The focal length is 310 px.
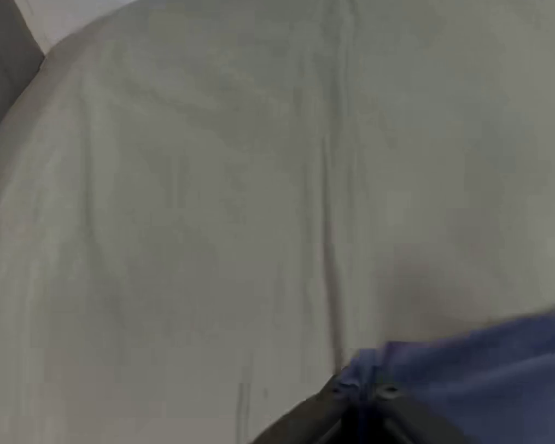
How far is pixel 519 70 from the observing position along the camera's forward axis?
20.6cm

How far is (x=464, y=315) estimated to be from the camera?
12.3cm

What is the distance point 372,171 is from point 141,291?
0.488 ft

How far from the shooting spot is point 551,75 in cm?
19.9

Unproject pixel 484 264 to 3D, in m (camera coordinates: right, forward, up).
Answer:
(0.104, 0.132, -0.021)

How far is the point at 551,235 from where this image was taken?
0.423 ft

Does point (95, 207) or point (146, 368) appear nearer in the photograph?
point (146, 368)

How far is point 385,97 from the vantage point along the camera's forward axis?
0.672 ft

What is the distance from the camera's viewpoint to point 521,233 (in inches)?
5.29

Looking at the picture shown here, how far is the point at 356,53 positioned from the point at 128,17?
18.66 inches

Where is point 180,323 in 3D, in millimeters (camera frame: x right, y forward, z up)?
(-52, 152, -50)

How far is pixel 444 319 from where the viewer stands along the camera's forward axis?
0.409 feet

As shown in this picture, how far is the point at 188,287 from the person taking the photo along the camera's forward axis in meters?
0.16

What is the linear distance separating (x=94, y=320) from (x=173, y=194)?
0.300 feet

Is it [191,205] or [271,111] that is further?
[271,111]

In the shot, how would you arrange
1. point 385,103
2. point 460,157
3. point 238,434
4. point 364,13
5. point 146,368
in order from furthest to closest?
point 364,13 > point 385,103 > point 460,157 > point 146,368 > point 238,434

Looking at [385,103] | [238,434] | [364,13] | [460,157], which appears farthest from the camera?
[364,13]

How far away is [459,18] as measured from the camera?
26.6cm

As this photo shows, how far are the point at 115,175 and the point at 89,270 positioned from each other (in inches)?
2.92

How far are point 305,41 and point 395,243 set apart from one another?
0.22 m

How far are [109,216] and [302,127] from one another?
0.14m

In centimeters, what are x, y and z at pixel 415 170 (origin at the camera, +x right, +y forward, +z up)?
(7.9, 16.8, 3.1)

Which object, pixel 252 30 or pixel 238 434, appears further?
pixel 252 30
